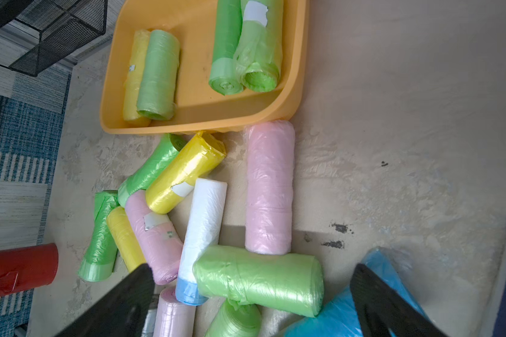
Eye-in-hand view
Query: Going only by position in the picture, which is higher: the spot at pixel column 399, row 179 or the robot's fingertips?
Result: the spot at pixel column 399, row 179
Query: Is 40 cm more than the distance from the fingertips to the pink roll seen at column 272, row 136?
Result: yes
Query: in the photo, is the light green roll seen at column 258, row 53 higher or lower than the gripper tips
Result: higher
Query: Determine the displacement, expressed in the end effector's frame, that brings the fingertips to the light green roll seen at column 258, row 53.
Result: 0.5 cm to the right, 9.0 cm up, 20.0 cm forward
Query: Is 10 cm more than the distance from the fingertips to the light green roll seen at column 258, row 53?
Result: no
